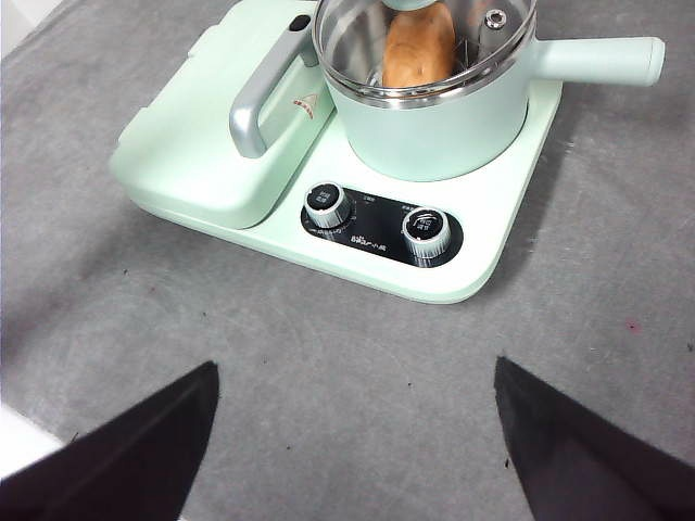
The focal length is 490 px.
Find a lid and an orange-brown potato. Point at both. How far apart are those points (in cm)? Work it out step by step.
Lid: at (351, 27), depth ≈ 37.6 cm
Orange-brown potato: at (420, 40), depth ≈ 34.7 cm
Offset across the image ≈ 5.4 cm
Depth offset = 37.6 − 34.7 = 2.9 cm
Straight-line distance = √(offset across the image² + depth offset²) = √(5.4² + 2.9²) = 6.1 cm
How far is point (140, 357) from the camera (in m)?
0.438
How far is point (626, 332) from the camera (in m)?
0.351
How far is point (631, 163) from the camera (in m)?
0.418
